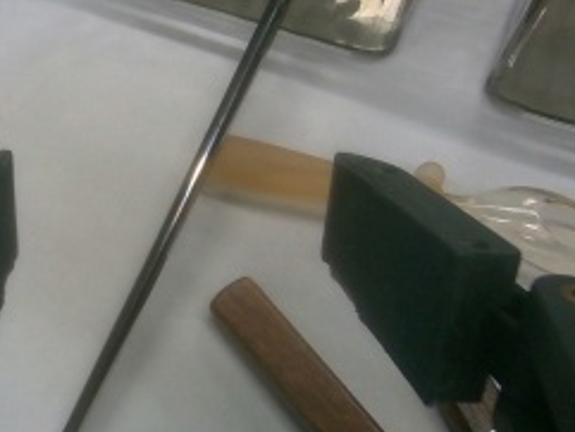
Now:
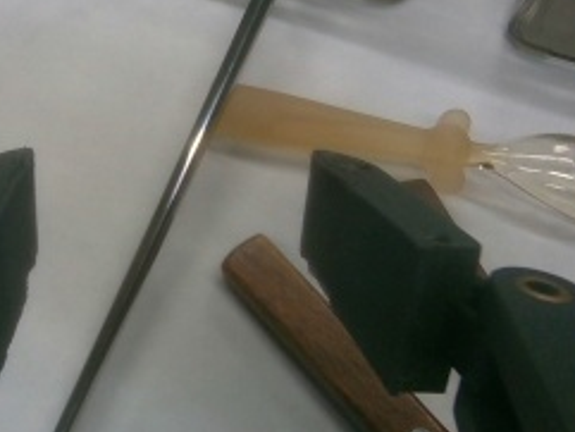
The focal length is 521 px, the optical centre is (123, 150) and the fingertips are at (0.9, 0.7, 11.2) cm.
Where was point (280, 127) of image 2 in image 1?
[269, 176]
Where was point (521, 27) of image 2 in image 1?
[497, 83]
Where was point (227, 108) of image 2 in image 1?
[219, 157]
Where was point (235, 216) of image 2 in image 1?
[224, 257]
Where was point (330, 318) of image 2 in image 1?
[308, 357]
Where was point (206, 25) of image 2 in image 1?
[203, 76]
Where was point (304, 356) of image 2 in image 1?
[282, 392]
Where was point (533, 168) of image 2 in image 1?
[502, 218]
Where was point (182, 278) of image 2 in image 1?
[174, 315]
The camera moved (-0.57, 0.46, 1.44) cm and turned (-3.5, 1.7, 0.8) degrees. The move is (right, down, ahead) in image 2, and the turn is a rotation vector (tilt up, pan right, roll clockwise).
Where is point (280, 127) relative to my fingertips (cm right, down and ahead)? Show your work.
Match in image 1: (269, 176)
Lens distortion: small
With the camera's turn undone = (269, 176) rotated by (3.5, -1.7, -0.8) degrees = (252, 142)
Disparity in x = 252 - 280 = -28 px
Pixels from centre = 252 - 123 = 129 px
Depth = (focal length × move right - pixels from centre × move ahead) / disparity = (521 × (-0.57) - 129 × 1.44) / (-28) = (-296.97 - 185.76) / (-28) = -482.73 / (-28) = 17.2 cm
Right of the camera = (x - centre x) × depth / focal length = (280 - 123) × 17.2 / 521 = 5.2 cm
Down from the camera = (y - centre y) × depth / focal length = (127 - 150) × 17.2 / 521 = -0.8 cm
From the fingertips = (right, down, depth) - fingertips = (5.2, -0.8, 17.2) - (0.9, 0.7, 11.2) = (4.3, -1.5, 6.0) cm
Between the fingers? no
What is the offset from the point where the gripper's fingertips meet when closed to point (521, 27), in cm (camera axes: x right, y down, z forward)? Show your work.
Match in image 1: (497, 83)
Lens distortion: small
With the camera's turn undone = (497, 83) rotated by (3.5, -1.7, -0.8) degrees = (476, 47)
Disparity in x = 476 - 521 = -45 px
Pixels from centre = 476 - 123 = 353 px
Depth = (focal length × move right - pixels from centre × move ahead) / disparity = (521 × (-0.57) - 353 × 1.44) / (-45) = (-296.97 - 508.32) / (-45) = -805.29 / (-45) = 17.9 cm
Right of the camera = (x - centre x) × depth / focal length = (521 - 123) × 17.9 / 521 = 13.7 cm
Down from the camera = (y - centre y) × depth / focal length = (27 - 150) × 17.9 / 521 = -4.2 cm
From the fingertips = (right, down, depth) - fingertips = (13.7, -4.2, 17.9) - (0.9, 0.7, 11.2) = (12.8, -4.9, 6.7) cm
Between the fingers? no
